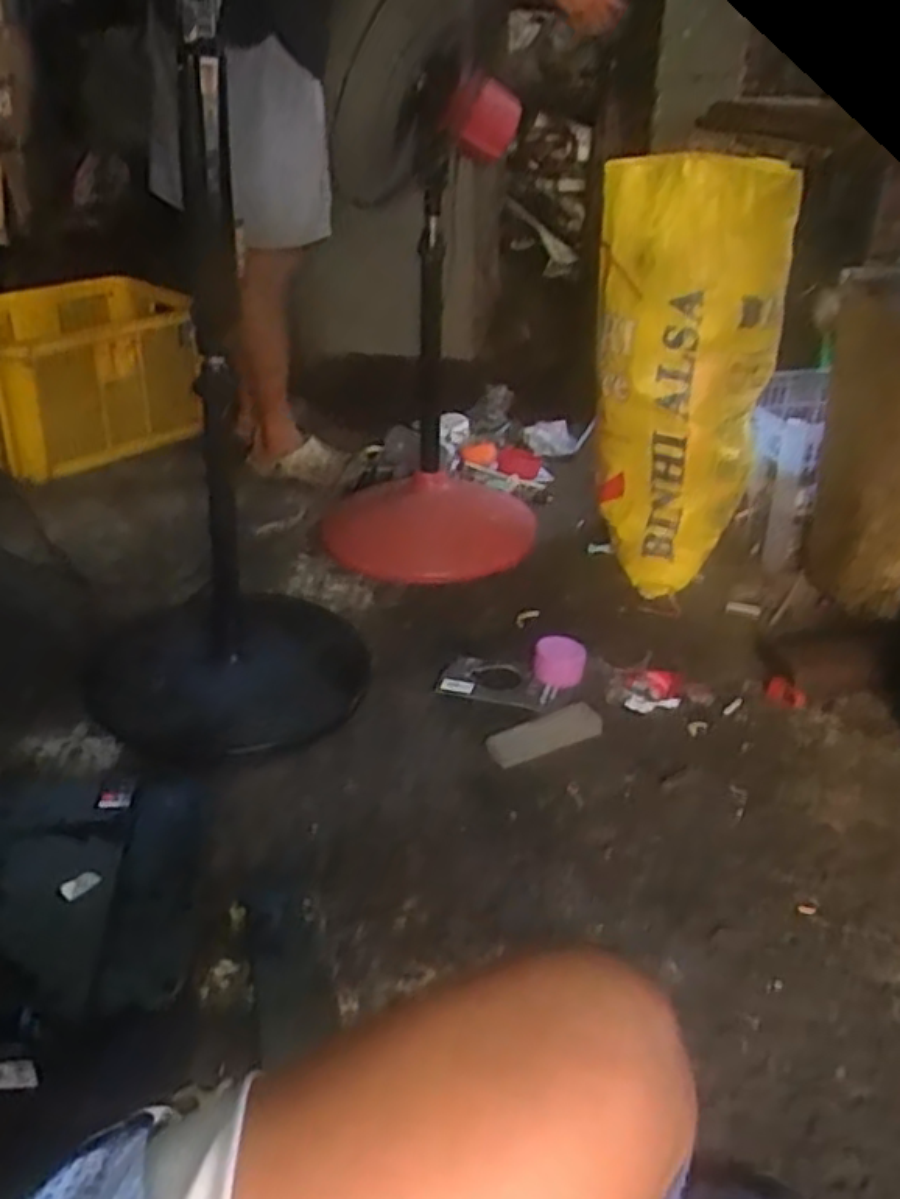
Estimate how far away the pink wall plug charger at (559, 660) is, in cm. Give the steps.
Edge pixels: (559, 635), (559, 691)
Physical size ≈ 8.1 cm
Size in the image = 691 − 635 = 56 px
Focal length ≈ 930 px
Distance from the camera = focal length × physical size / size in the image = 930 × 8.1 / 56 = 134.5 cm
